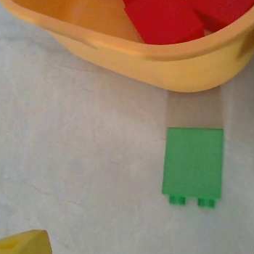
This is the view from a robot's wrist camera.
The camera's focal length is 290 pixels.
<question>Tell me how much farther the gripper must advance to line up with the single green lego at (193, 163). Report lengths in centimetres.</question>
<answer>Around 6.5 centimetres to go.</answer>
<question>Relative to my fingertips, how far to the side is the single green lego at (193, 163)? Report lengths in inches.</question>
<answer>Approximately 0.9 inches right.</answer>
